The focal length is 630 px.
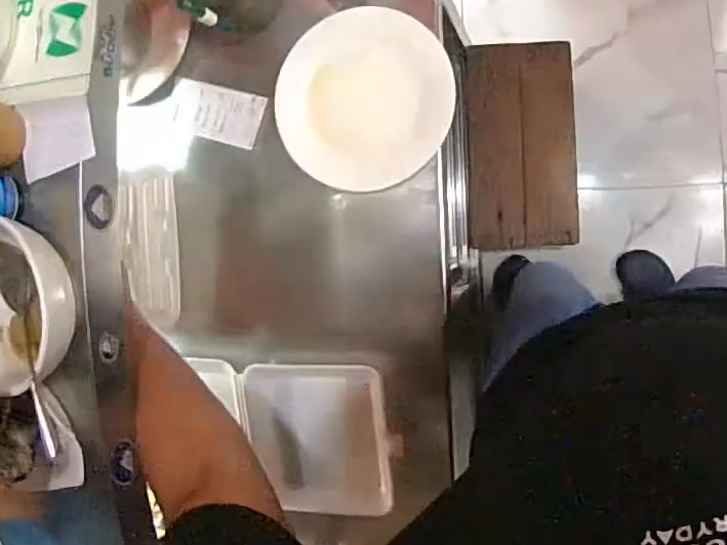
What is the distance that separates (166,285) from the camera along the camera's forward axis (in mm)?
734

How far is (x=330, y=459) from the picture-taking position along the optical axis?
71.8 centimetres

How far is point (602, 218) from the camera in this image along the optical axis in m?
1.37

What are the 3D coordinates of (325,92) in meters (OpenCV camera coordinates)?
(-0.043, -0.193, 0.667)

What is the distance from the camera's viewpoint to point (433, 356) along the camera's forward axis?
0.69 m

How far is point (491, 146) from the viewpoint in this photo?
1.13 metres

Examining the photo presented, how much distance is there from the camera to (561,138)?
110.3cm

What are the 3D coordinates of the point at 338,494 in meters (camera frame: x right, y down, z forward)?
(-0.034, 0.265, 0.719)

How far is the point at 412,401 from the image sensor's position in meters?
0.68

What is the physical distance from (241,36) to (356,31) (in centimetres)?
15.3

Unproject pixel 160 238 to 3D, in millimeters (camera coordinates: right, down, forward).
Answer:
(-240, -32, 721)

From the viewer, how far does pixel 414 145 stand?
66.4 centimetres

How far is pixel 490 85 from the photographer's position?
3.645ft
